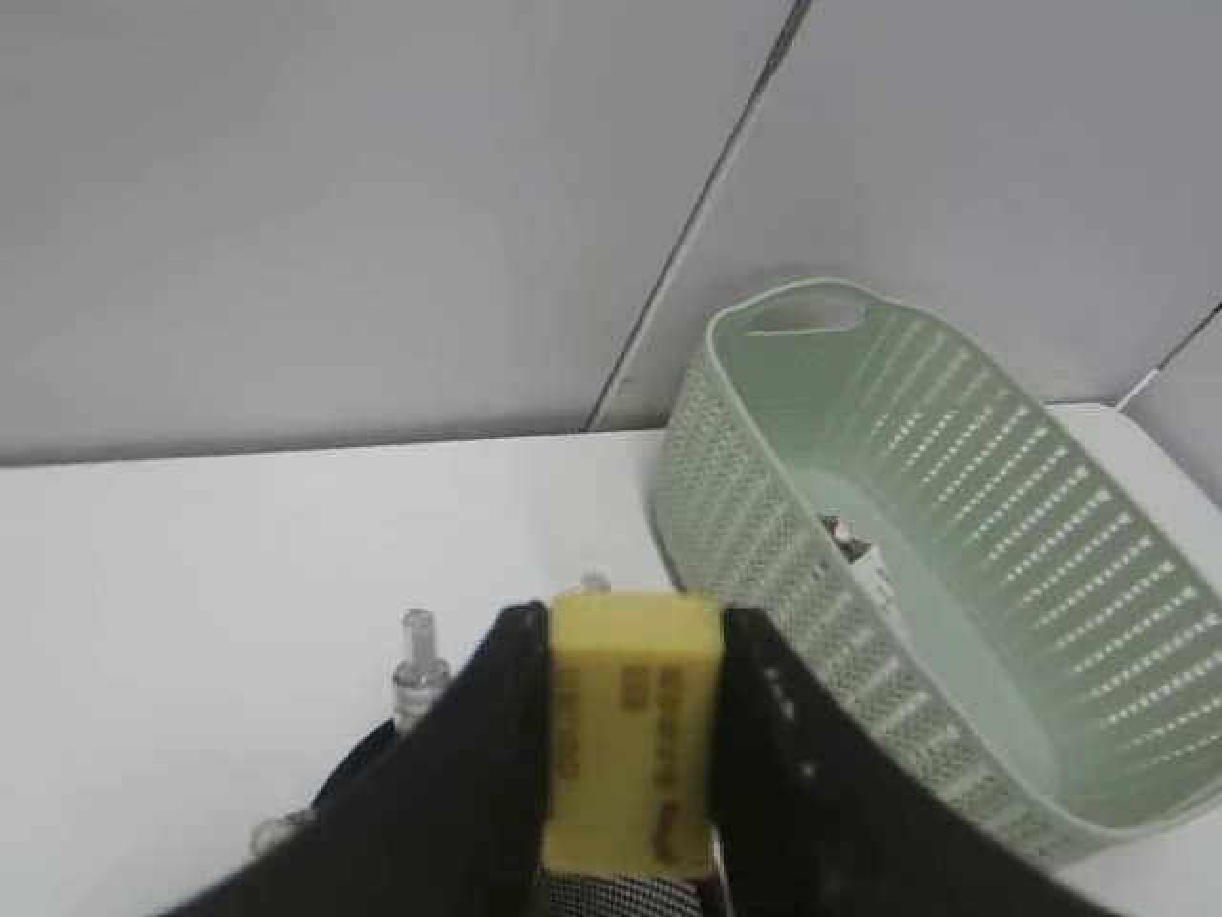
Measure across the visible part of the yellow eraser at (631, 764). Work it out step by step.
Physical size ≈ 3.3 cm
Endpoints: (628, 875), (638, 593)
Apparent size = √((638 − 628)² + (875 − 593)²) = 282 px
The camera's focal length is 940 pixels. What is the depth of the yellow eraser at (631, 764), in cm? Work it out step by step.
Depth = focal length × physical size ÷ apparent size = 940 × 3.3 ÷ 282 = 11.0 cm
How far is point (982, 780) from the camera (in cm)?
24.8
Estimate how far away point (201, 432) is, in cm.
33.5
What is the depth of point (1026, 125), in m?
0.379
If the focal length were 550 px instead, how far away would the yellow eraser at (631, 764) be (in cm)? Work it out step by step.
Depth = focal length × physical size ÷ apparent size = 550 × 3.3 ÷ 282 = 6.4 cm
